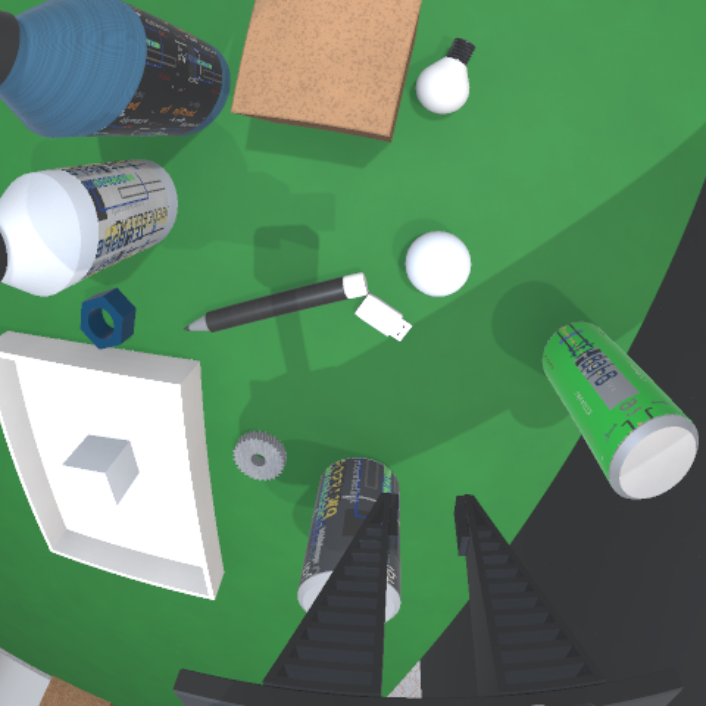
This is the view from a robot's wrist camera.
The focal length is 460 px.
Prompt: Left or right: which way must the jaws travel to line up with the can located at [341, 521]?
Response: left

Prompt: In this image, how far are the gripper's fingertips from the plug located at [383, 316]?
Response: 18.4 centimetres

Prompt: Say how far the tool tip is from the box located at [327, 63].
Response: 18.0 centimetres

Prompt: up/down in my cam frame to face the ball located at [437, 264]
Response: up

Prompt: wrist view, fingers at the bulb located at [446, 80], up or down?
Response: up

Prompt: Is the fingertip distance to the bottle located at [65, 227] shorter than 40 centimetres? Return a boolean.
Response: true

